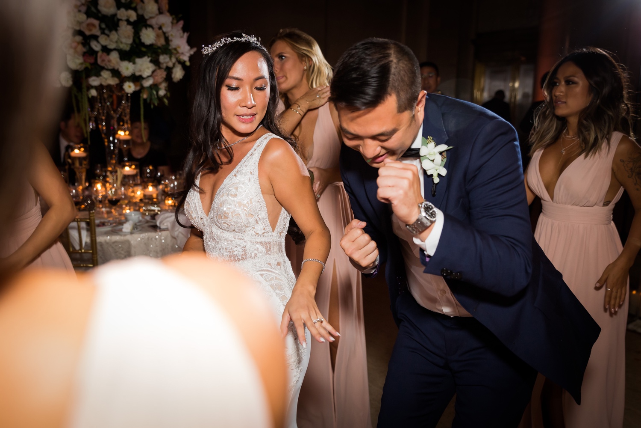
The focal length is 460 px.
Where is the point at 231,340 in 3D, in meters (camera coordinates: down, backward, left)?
(0.31, -1.12, 0.21)

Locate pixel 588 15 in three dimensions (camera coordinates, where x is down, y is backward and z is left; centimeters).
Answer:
(-272, -637, -368)

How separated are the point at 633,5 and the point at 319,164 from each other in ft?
14.9

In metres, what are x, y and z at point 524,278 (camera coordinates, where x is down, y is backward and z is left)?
(0.19, -1.37, -0.60)

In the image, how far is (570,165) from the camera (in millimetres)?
2682

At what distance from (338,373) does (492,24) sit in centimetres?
1035

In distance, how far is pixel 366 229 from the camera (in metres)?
1.98

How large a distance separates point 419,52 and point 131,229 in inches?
319

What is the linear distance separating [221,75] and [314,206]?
0.64m

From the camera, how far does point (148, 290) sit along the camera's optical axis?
0.97 metres

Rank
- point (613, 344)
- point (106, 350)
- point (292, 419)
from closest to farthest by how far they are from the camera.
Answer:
point (106, 350) → point (292, 419) → point (613, 344)

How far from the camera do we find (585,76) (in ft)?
8.70

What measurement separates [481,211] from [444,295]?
1.30 feet

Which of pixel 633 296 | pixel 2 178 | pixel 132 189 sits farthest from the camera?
pixel 633 296

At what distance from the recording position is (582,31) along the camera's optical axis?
6473mm

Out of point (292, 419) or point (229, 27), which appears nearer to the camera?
point (292, 419)

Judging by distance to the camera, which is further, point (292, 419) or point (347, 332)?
point (347, 332)

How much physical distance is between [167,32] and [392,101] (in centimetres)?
296

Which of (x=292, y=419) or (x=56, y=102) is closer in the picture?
(x=56, y=102)

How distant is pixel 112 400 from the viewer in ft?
2.32

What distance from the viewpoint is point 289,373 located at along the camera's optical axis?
69.1 inches

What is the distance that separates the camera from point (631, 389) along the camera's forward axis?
3365 millimetres

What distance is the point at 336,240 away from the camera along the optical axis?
2.97 m
